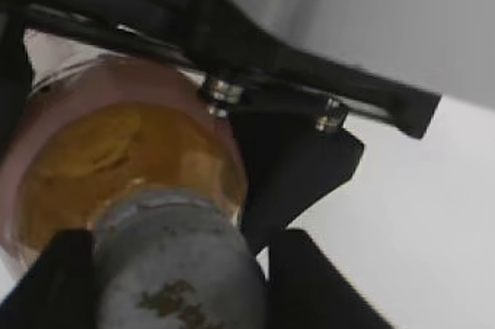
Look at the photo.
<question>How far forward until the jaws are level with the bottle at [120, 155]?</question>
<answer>3 centimeters forward.</answer>
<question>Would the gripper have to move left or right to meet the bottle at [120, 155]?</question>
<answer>Should be left.</answer>
